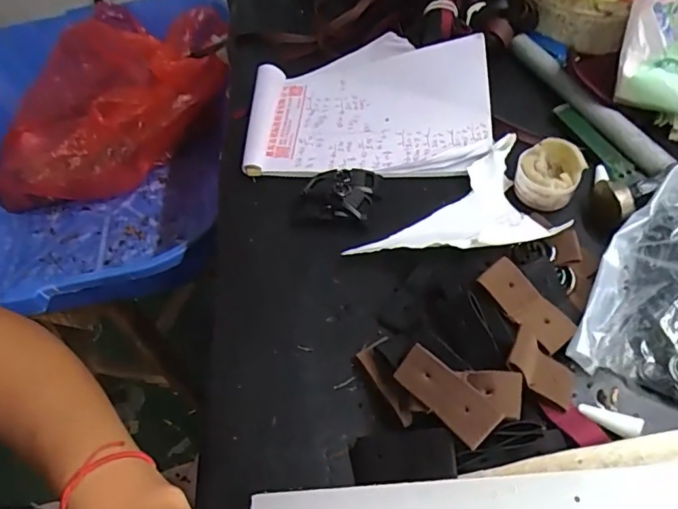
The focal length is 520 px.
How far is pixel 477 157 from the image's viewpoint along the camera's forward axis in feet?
1.40

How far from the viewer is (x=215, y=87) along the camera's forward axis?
0.78 meters

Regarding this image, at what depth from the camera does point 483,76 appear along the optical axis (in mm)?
444

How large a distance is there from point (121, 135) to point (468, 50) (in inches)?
24.41

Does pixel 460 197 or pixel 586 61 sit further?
pixel 586 61

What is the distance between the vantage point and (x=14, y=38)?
3.177 ft

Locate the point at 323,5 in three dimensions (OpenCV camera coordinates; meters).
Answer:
(-0.019, -0.295, 0.619)

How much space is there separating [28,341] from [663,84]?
491 mm

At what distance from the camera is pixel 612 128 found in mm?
431

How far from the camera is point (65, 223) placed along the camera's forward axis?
86.3 cm

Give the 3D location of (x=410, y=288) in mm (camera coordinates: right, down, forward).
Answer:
(50, 24, 365)

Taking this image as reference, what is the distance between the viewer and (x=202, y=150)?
2.811ft

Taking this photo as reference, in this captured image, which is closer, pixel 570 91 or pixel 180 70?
pixel 570 91

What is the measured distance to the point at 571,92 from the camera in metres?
0.46

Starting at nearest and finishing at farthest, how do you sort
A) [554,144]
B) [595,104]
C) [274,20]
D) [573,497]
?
1. [573,497]
2. [554,144]
3. [595,104]
4. [274,20]

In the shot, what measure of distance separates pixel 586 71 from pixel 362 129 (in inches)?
8.84

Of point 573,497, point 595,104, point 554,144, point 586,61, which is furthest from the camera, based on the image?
point 586,61

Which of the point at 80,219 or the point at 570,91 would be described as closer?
the point at 570,91

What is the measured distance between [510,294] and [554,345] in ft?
0.13

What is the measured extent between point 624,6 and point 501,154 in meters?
0.18

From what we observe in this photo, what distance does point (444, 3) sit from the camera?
0.49 metres

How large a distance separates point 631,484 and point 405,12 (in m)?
0.46

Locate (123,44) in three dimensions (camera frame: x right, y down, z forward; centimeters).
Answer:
(-34.0, -33.2, 82.4)
